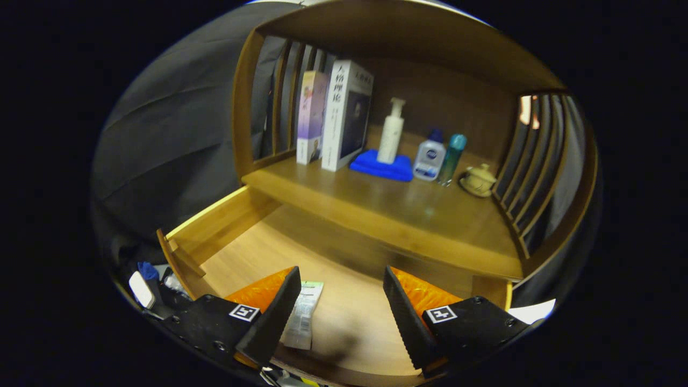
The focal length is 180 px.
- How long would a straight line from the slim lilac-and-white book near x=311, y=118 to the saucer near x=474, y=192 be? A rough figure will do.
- Best guess: 0.42 m.
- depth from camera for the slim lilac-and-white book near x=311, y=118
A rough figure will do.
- Around 0.31 m.
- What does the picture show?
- A two-jawed gripper reaches over an open wooden drawer holding a small packet, below a shelf with books, bottles, a blue cloth and a small lidded cup.
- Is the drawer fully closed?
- No, the drawer is pulled open.
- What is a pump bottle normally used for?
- Dispensing liquid or foam
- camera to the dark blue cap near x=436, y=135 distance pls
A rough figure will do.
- That's 0.33 m.
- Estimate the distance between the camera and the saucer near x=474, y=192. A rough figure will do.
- Somewhere near 0.35 m.
